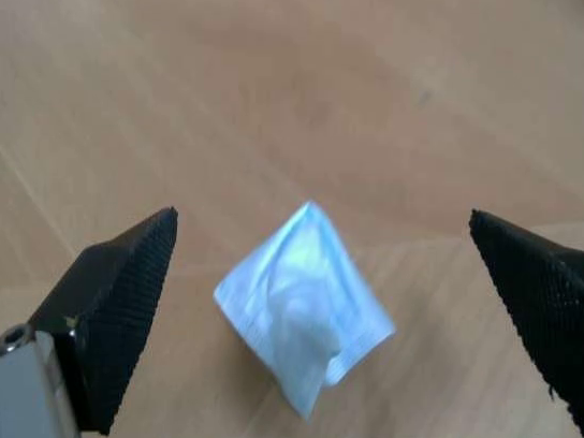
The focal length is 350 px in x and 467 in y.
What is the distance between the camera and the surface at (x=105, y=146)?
0.316 metres
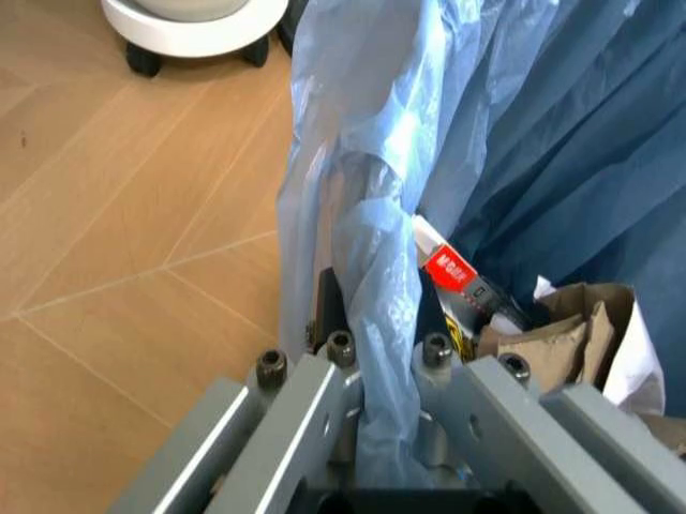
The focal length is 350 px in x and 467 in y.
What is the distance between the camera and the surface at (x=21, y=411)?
0.445 metres
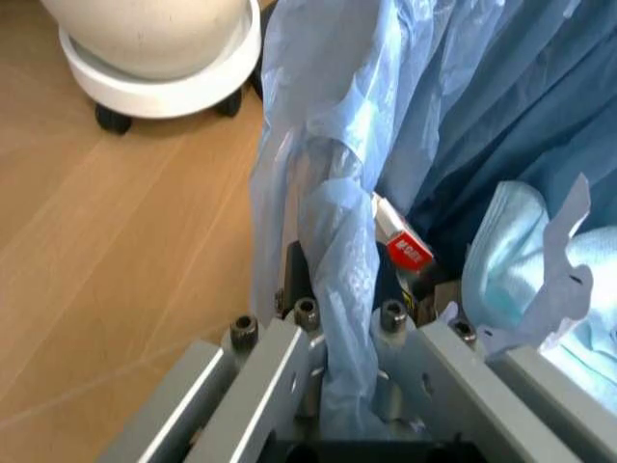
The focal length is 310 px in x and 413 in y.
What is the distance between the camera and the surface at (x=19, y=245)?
0.518 metres
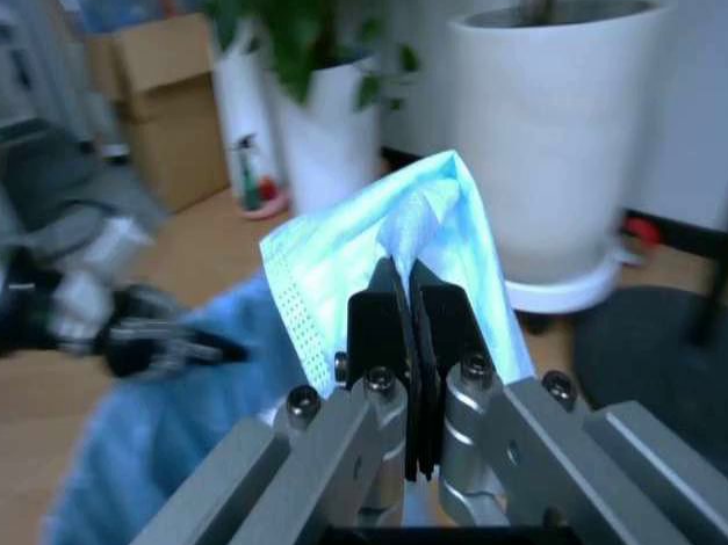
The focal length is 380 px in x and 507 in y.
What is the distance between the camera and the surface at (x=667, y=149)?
1.018 metres
